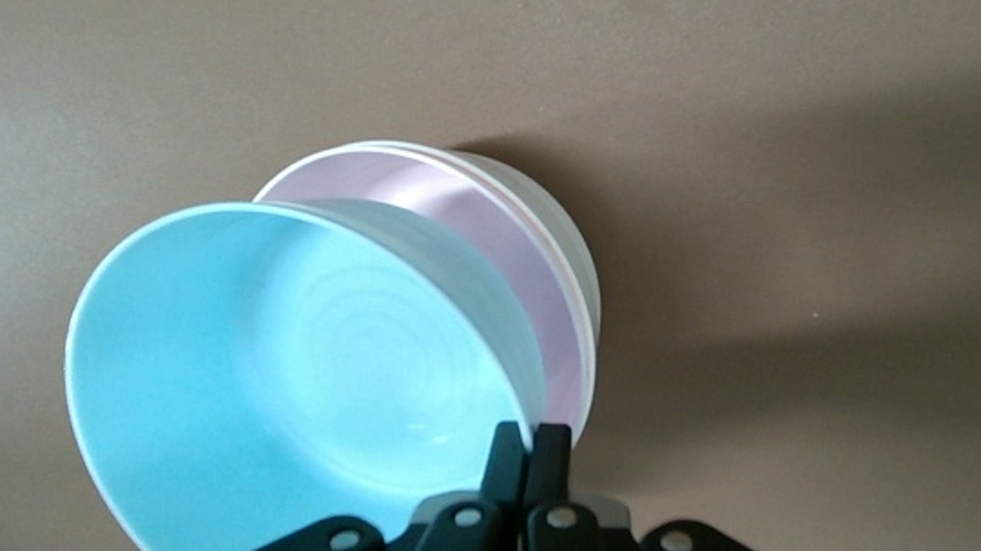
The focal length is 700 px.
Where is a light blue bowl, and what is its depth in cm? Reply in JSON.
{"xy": [281, 363], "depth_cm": 19.9}
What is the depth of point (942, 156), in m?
0.20
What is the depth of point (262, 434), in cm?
19.6
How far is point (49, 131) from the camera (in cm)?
29.6
